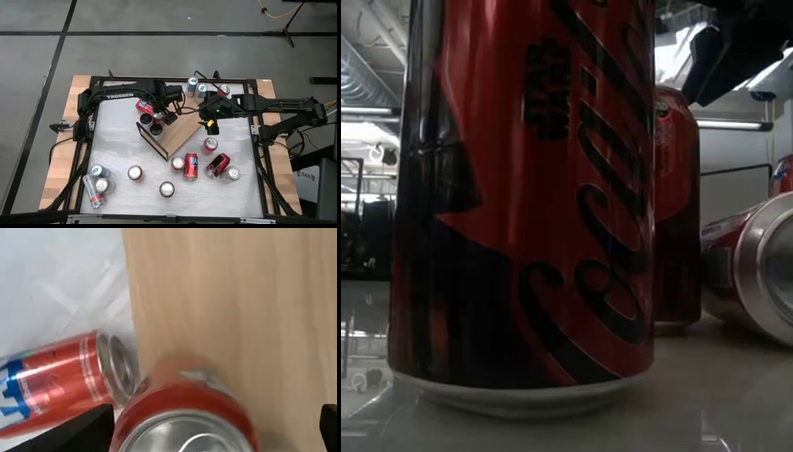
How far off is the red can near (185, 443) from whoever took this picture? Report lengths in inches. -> It's 4.2in away.
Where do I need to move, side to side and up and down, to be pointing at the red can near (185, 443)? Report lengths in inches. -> Translate 0.4in left and 0.3in down.
